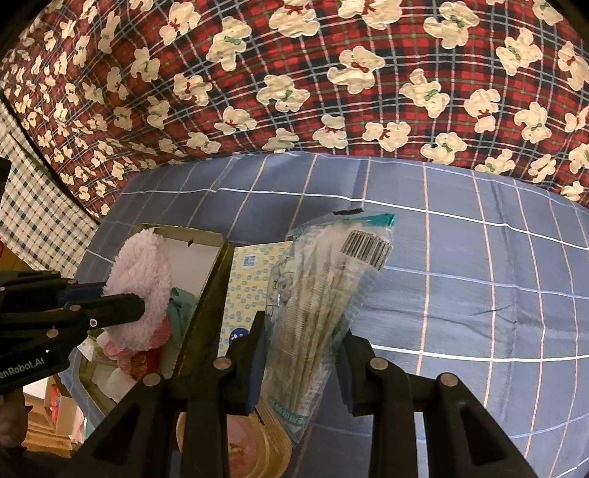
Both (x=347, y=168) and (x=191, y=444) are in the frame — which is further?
(x=347, y=168)

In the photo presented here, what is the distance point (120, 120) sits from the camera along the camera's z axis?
1.179 feet

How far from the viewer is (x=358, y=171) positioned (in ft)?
1.13

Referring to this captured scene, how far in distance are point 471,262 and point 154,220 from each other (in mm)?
517

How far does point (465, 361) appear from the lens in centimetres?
17.1

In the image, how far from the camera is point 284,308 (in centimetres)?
10.0

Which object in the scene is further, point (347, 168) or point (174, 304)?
point (347, 168)

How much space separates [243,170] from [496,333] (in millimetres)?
448

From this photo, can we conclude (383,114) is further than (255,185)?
No

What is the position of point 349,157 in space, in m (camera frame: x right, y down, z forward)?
(0.089, -0.136, 0.369)

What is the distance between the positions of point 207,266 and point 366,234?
0.812 feet

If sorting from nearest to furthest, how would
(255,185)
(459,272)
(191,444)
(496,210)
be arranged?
(191,444)
(459,272)
(496,210)
(255,185)

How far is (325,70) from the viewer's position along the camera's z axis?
249 millimetres

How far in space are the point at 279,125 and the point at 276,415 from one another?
0.37 metres

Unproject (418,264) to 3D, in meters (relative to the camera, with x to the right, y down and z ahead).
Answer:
(0.142, 0.027, 0.245)

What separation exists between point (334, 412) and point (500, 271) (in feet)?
0.83

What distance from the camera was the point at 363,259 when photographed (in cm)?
9.7

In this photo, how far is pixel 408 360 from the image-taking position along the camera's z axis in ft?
0.62

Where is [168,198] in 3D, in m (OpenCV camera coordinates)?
(-0.254, -0.085, 0.429)

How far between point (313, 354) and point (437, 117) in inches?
13.56

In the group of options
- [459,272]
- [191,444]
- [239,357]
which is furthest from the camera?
[459,272]

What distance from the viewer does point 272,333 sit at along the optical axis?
101 mm

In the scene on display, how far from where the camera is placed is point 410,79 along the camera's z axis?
22.8cm
